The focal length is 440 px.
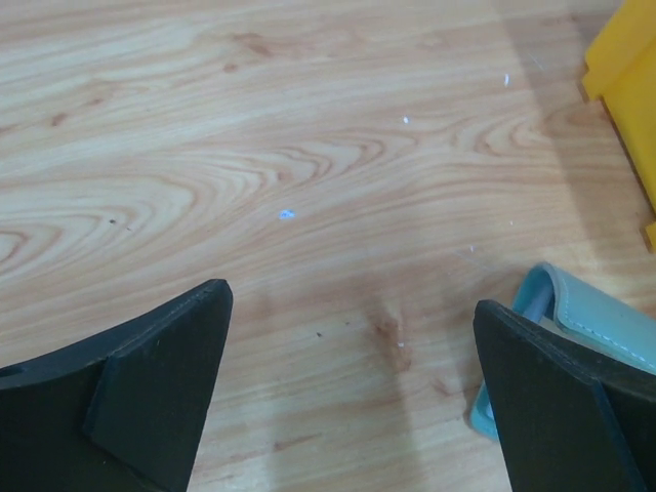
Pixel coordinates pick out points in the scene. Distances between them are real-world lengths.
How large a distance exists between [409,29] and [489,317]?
194 millimetres

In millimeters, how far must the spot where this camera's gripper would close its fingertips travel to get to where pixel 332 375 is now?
62

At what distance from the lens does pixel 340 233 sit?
0.219 meters

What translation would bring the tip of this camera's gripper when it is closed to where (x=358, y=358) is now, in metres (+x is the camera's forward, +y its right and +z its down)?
(0.051, 0.008, 0.031)

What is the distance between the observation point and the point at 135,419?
9.5 cm

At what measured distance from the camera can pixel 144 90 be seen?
0.810 feet

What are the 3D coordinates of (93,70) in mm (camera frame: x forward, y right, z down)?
(252, -130, -98)

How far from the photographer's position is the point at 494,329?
128 millimetres

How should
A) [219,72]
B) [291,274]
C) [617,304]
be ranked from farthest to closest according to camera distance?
[219,72] > [291,274] > [617,304]

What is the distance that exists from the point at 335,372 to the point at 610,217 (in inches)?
6.24

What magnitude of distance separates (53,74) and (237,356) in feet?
0.622

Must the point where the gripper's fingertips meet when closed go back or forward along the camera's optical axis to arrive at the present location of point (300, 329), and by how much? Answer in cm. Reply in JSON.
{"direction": "forward", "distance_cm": 5.6}

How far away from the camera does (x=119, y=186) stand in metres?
0.230

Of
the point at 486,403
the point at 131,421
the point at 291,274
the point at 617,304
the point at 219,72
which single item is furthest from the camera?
the point at 219,72

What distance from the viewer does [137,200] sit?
22.7cm

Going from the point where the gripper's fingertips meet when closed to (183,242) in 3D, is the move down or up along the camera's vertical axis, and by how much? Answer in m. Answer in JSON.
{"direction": "up", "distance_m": 0.022}

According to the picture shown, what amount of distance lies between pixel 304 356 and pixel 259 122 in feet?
0.410

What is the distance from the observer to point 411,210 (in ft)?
0.727

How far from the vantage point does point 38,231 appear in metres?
0.223

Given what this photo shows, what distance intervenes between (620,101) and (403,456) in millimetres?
202

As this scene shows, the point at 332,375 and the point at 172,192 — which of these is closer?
the point at 332,375

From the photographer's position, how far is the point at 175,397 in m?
0.117

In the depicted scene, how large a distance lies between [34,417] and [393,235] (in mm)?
173

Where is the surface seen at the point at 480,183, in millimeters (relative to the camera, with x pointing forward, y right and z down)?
(225, 79, -32)

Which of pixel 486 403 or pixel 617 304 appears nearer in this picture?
pixel 617 304

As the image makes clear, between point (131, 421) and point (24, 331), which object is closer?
point (131, 421)

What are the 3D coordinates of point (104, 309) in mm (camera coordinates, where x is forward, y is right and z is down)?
(210, -104, 29)
